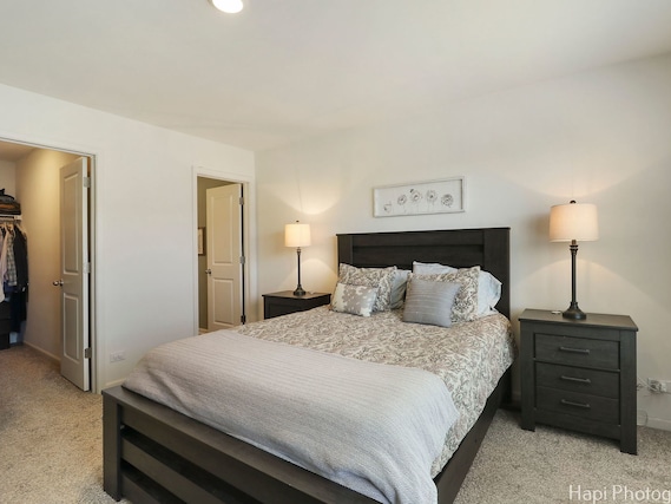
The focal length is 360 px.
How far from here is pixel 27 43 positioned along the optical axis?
7.29 ft

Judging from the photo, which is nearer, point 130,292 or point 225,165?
point 130,292

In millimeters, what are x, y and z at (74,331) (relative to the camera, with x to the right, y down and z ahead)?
(-2404, 731, 3393)

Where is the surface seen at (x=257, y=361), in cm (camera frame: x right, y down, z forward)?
(-36, 51, 169)

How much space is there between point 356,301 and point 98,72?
8.19 feet

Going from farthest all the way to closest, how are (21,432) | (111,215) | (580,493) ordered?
(111,215), (21,432), (580,493)

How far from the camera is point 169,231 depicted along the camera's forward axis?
3739 mm

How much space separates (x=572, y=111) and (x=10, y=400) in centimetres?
505

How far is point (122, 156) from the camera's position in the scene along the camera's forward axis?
134 inches

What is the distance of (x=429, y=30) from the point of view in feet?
6.74

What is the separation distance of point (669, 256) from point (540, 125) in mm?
1268

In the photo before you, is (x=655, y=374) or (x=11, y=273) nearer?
(x=655, y=374)

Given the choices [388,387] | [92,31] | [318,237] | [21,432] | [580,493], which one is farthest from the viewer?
[318,237]

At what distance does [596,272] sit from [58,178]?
5323mm

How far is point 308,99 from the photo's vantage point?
3048 millimetres

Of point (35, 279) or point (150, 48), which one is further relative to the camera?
point (35, 279)

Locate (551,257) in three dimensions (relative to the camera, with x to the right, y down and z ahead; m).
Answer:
(1.67, 0.05, 2.71)

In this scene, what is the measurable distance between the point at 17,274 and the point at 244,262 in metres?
2.98

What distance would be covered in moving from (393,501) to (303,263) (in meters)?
3.25

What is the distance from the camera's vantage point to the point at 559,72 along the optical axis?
259cm

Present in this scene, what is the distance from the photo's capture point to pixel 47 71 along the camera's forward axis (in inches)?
101

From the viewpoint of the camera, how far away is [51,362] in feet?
13.7

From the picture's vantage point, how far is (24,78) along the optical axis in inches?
105
